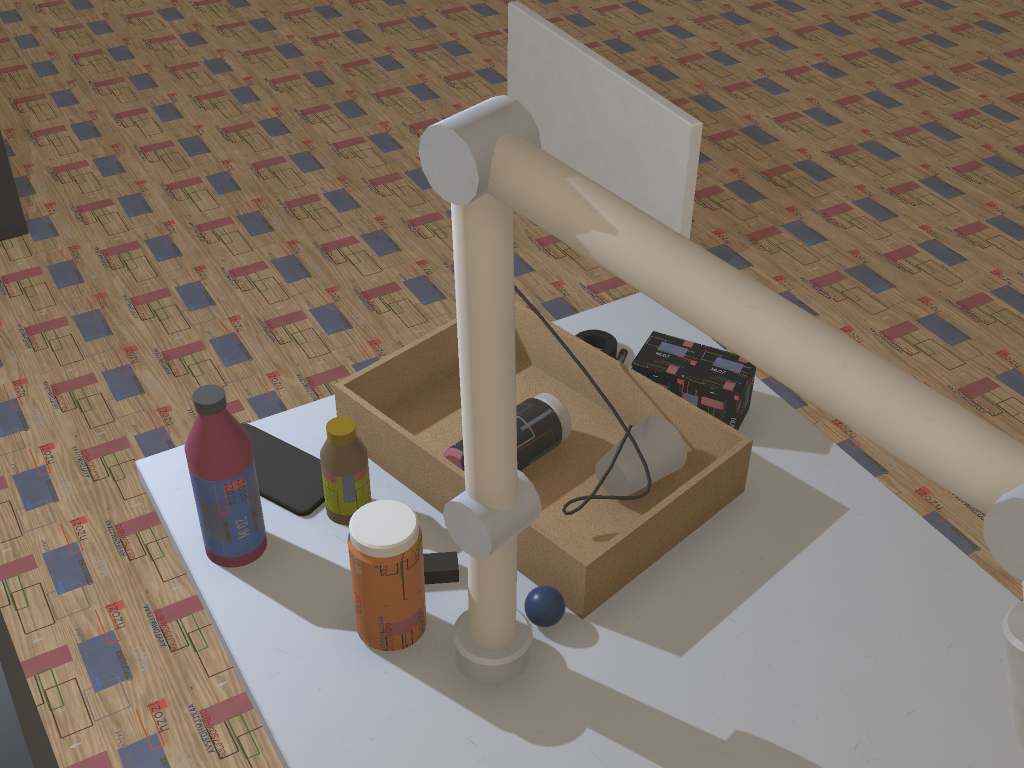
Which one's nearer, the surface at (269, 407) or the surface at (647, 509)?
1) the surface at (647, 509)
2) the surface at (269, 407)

1

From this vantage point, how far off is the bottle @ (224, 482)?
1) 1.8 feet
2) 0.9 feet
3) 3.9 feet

3

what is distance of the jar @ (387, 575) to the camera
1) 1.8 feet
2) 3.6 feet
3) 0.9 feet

2

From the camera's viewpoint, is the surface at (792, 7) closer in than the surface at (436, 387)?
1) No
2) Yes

1

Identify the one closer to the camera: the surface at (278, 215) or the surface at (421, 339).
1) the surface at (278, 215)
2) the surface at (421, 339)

2

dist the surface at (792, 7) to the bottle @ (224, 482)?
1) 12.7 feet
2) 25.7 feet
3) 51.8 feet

1

